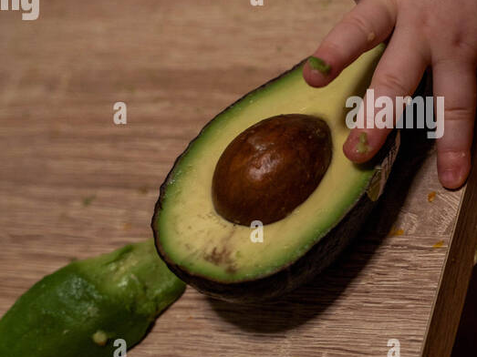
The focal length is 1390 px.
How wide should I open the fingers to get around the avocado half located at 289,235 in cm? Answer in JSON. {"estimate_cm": 5.5}
